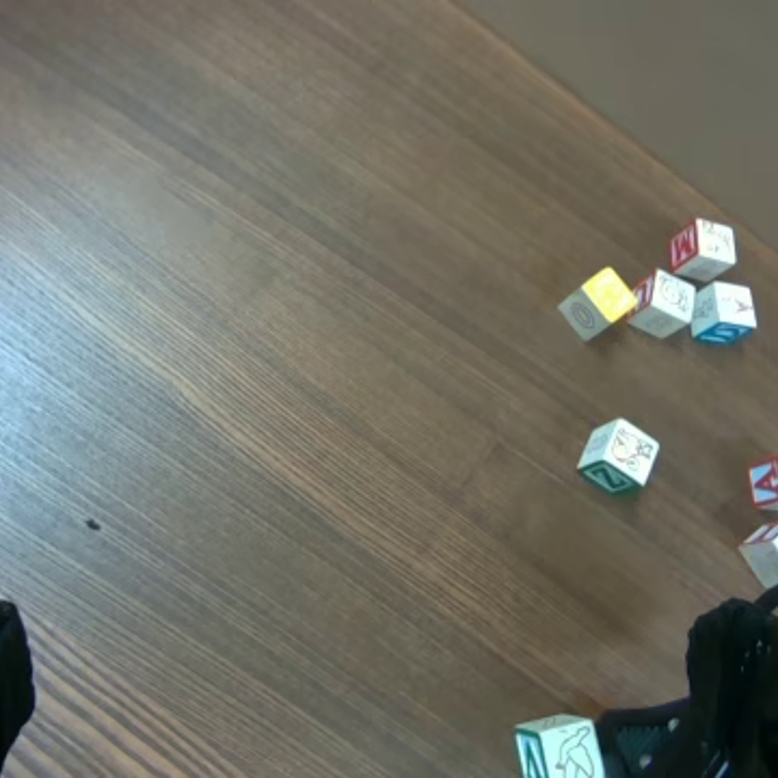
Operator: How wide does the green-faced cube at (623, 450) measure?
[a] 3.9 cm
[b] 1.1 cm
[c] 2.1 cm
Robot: [a]
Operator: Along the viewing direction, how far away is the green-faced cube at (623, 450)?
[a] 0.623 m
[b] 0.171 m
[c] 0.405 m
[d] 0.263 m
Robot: [c]
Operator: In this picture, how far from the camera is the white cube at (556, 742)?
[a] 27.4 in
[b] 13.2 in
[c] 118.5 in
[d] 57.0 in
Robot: [b]
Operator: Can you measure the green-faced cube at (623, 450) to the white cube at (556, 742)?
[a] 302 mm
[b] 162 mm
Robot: [b]
